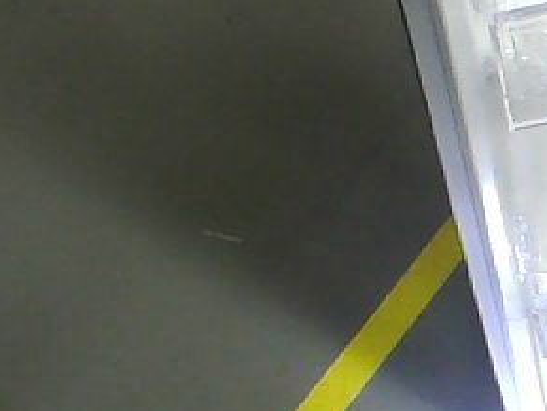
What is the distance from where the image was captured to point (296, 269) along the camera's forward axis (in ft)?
4.402

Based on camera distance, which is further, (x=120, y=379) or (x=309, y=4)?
(x=309, y=4)

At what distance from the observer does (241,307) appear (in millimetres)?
1334

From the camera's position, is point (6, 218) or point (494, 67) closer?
point (494, 67)

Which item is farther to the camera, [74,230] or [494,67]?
[74,230]

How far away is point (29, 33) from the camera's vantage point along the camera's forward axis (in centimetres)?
191.6

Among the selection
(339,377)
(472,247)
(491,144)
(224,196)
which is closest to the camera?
(491,144)

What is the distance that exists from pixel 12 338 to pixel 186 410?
35.1 centimetres

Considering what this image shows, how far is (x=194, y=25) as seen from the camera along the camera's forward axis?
5.738ft

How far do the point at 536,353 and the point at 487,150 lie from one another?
1.115 feet

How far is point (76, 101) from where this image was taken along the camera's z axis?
68.36 inches

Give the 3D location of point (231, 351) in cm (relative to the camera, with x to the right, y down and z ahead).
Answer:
(-5.6, 20.3, 129.8)

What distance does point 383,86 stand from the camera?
4.902 feet

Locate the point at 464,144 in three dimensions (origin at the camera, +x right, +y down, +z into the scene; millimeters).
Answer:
(124, -39, 610)

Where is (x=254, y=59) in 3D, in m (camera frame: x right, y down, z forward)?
(-0.031, -0.251, 1.636)

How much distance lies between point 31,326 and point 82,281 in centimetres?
10.5

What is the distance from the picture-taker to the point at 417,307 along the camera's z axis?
1.238 metres

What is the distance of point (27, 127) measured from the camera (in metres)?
1.742

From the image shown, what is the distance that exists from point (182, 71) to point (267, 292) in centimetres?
52.9

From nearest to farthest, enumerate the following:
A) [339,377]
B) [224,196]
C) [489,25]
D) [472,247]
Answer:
1. [489,25]
2. [472,247]
3. [339,377]
4. [224,196]

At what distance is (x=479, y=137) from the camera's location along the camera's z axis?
0.591 metres

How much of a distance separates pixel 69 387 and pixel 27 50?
79.8cm

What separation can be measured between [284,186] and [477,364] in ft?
1.417
